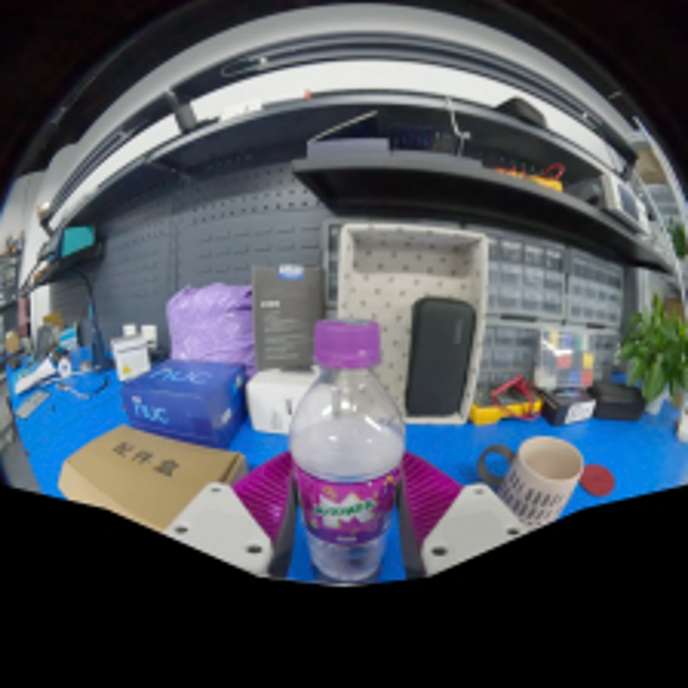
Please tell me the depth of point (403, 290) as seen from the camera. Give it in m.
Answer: ~0.491 m
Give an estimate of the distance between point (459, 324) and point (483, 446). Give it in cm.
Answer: ~21.3 cm
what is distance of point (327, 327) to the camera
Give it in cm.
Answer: ~11.0 cm
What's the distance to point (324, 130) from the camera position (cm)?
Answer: ~52.8 cm
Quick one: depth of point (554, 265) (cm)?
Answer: ~44.5 cm
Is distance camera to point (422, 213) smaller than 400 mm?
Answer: nope
